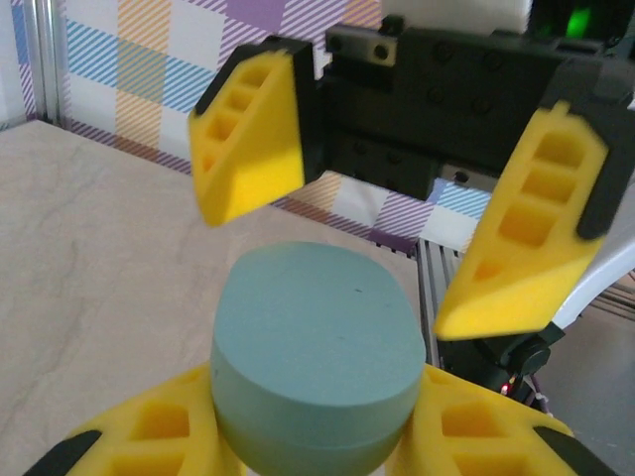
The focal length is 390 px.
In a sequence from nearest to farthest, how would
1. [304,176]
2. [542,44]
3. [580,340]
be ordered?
[542,44] < [304,176] < [580,340]

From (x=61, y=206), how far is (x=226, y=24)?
1.217 feet

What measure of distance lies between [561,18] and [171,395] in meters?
0.222

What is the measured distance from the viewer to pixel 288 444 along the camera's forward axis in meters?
0.058

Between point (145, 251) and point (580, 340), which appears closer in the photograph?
point (145, 251)

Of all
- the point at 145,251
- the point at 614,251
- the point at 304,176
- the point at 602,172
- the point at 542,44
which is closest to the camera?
the point at 602,172

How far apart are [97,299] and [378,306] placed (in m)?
0.424

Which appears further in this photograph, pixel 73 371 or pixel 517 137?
pixel 73 371

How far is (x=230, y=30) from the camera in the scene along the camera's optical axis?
2.022 ft

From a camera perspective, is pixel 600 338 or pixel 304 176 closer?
pixel 304 176

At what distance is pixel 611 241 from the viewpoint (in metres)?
0.350

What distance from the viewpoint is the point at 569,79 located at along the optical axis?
0.338 ft

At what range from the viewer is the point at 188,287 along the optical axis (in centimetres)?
47.1

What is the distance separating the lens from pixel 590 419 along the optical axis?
0.495m

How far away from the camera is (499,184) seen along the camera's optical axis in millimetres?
96

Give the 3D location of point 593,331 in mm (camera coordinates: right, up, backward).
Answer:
(486, -159, -665)

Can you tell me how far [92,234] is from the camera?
493 millimetres

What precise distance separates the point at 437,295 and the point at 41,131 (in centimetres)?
70.7

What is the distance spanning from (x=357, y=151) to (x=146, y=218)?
45.5 cm

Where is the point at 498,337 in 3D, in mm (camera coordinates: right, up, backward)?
(192, -101, -398)

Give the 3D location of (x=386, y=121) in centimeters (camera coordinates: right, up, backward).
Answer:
(3.0, 4.7, -15.4)

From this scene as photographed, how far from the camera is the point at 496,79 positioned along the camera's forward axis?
4.87 inches

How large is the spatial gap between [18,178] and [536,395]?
0.751 meters
